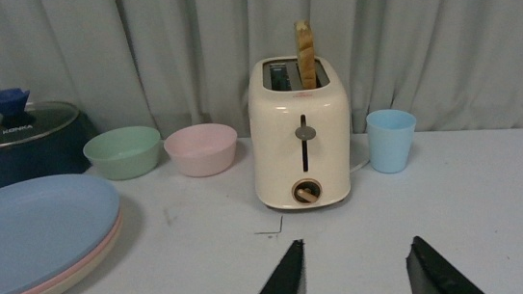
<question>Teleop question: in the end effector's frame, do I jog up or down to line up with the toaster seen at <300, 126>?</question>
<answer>down</answer>
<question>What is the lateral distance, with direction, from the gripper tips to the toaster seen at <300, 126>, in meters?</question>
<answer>left by 0.019 m</answer>
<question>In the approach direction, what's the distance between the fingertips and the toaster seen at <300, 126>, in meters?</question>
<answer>0.344 m</answer>
